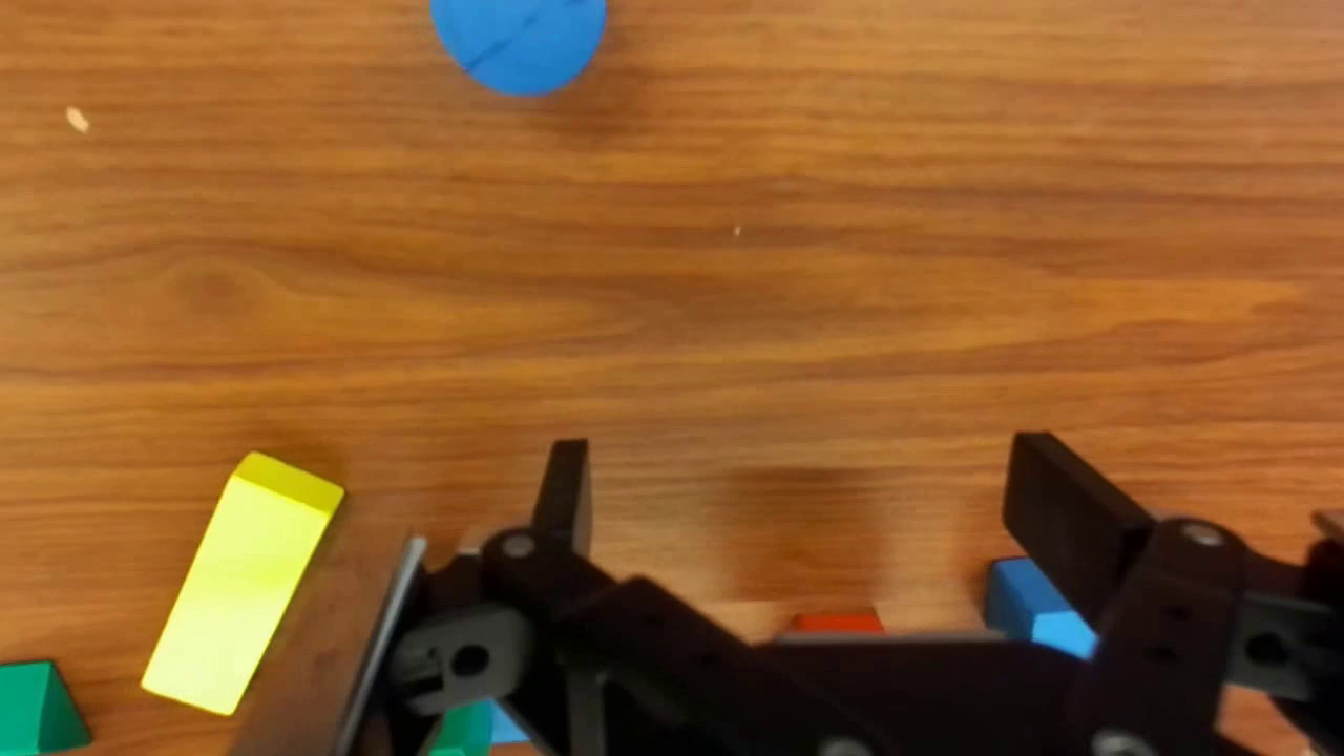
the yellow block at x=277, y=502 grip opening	2.9cm
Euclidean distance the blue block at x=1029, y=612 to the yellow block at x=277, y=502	22.6cm
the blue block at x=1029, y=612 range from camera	23.7cm
